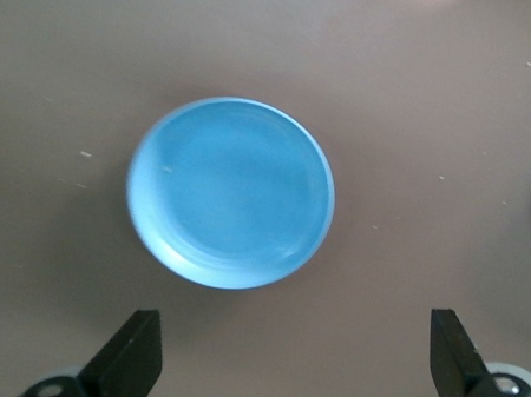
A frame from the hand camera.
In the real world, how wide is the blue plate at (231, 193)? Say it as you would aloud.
eight inches
